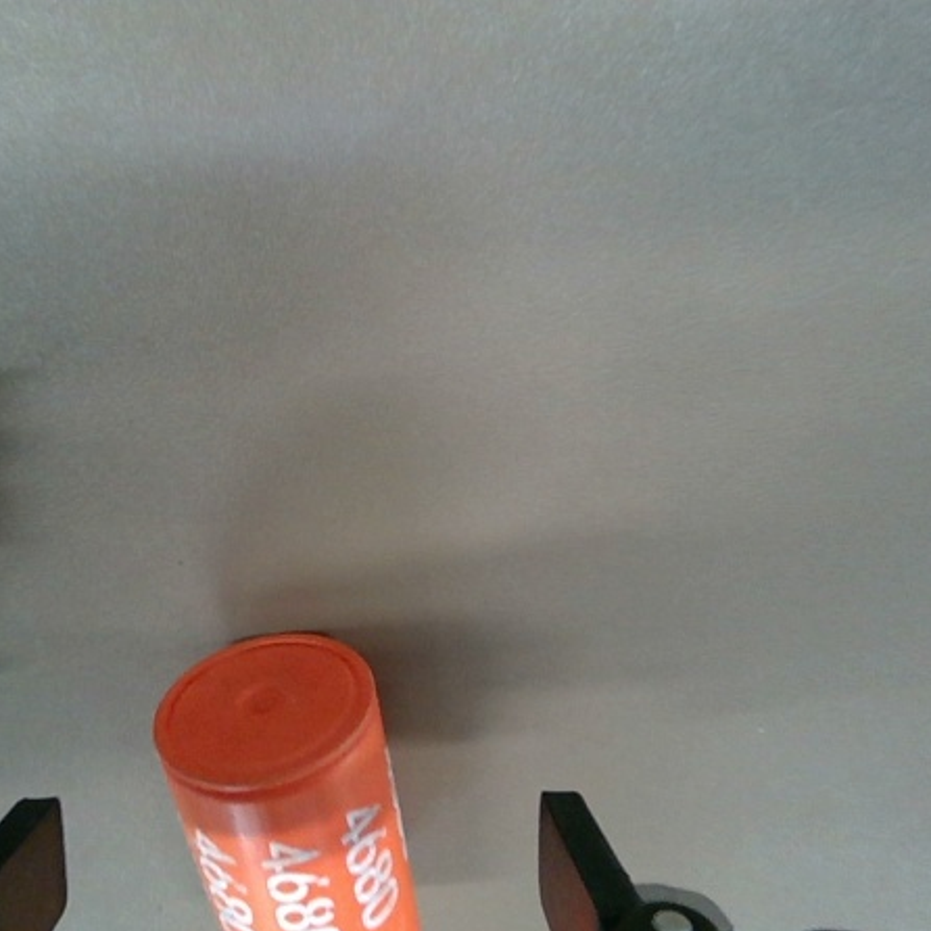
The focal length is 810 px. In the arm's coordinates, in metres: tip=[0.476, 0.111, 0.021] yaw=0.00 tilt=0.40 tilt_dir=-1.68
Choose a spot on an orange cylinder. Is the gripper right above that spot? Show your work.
Orange cylinder: at (289, 823)
Spot straight below the gripper: (306, 813)
Offset right in the image ≈ -0.002 m
Offset up in the image ≈ 0.007 m
Image right, in the arm's axes = (cos(yaw), sin(yaw)) = (cos(0.00), sin(0.00)) = (1.000, 0.000)
Image up, in the arm's axes = (-sin(yaw), cos(yaw)) = (0.000, 1.000)
Move = offset right × image right + offset up × image up = -0.002 × (1.000, 0.000) + 0.007 × (0.000, 1.000) = (-0.002, 0.007) m
Goal = tip + move = (0.476, 0.111) + (-0.002, 0.007) = (0.474, 0.118) m
Length of the move = √((-0.002)² + 0.007²) = 0.007 m
Lined up (within 0.02 m)? 0.007 < 0.02, so yes
